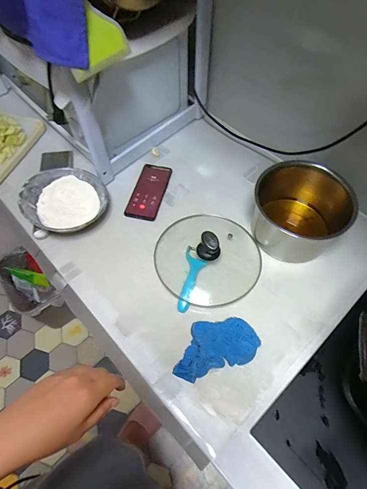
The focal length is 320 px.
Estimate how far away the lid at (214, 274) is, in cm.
65.2
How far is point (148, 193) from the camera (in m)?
0.770
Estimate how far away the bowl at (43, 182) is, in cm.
72.5
